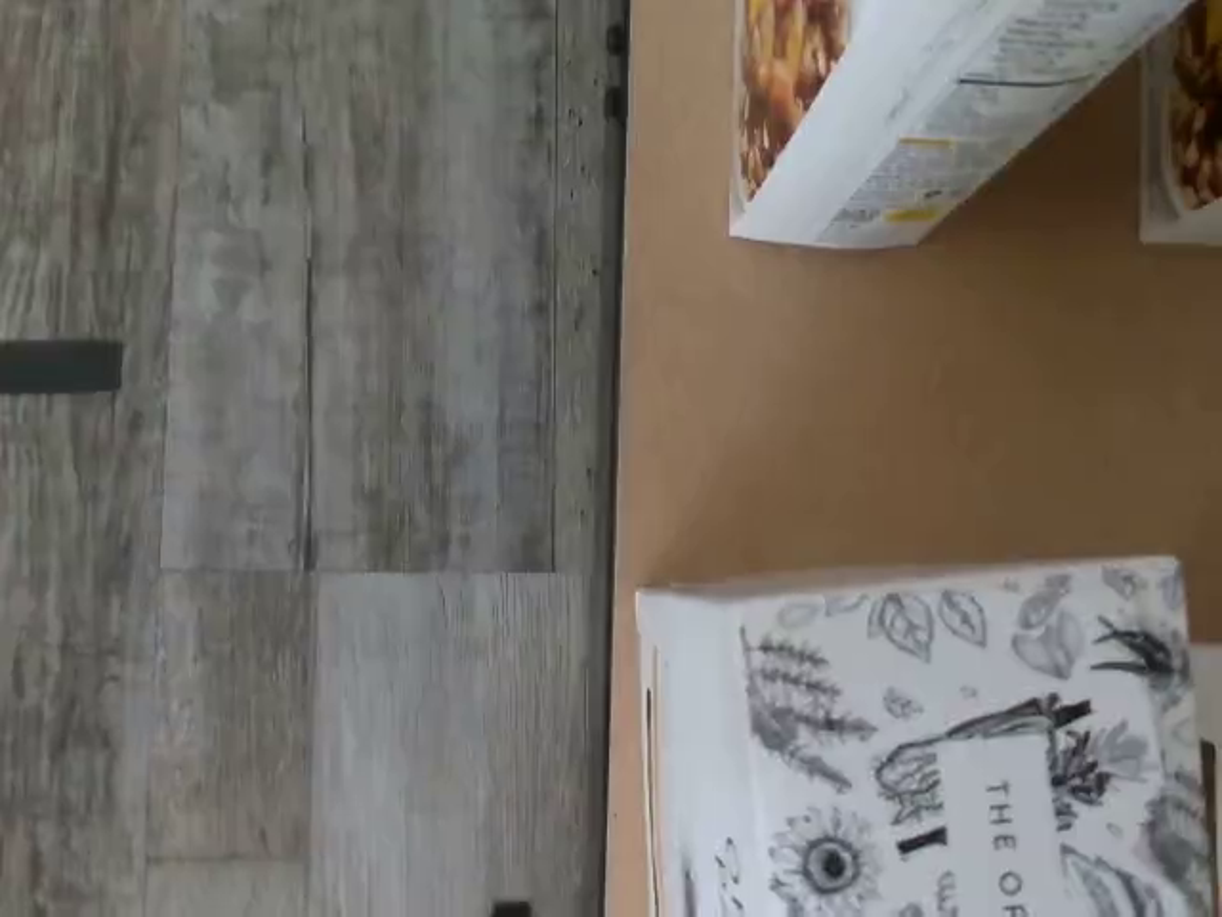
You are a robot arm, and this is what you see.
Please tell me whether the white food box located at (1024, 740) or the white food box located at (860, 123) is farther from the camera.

the white food box located at (860, 123)

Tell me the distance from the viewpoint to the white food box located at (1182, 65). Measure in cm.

around 33.1 cm

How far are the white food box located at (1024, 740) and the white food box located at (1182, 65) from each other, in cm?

around 25.7 cm

